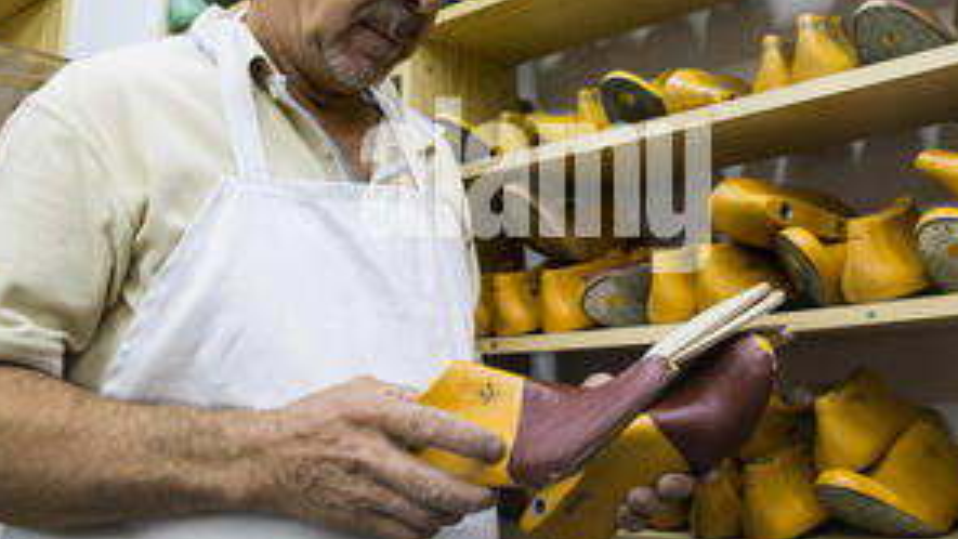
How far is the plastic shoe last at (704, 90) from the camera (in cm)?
139.6
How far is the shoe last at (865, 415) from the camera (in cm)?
124.6
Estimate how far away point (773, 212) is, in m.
1.321
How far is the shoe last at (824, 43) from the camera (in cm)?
130.2
